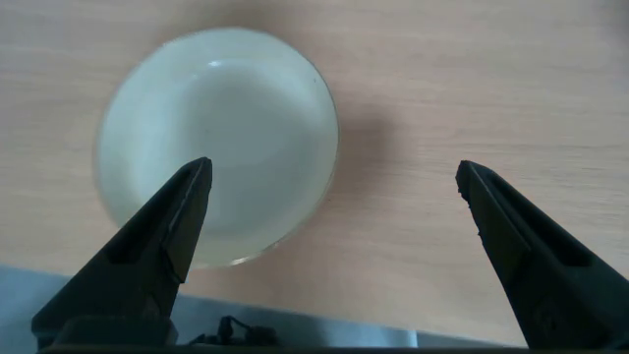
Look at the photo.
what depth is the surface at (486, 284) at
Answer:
0.180 m
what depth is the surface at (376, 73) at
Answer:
0.212 m
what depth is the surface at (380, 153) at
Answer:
0.202 m
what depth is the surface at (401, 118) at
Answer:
0.205 m
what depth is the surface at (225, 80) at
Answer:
0.215 m
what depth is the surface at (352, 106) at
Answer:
0.210 m
